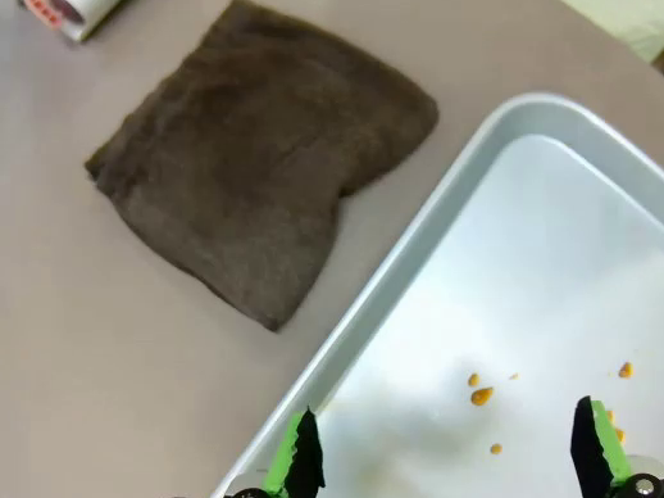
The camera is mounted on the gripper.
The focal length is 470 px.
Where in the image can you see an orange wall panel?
not found
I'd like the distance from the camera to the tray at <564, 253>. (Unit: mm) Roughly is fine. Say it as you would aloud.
two hundred forty-six millimetres
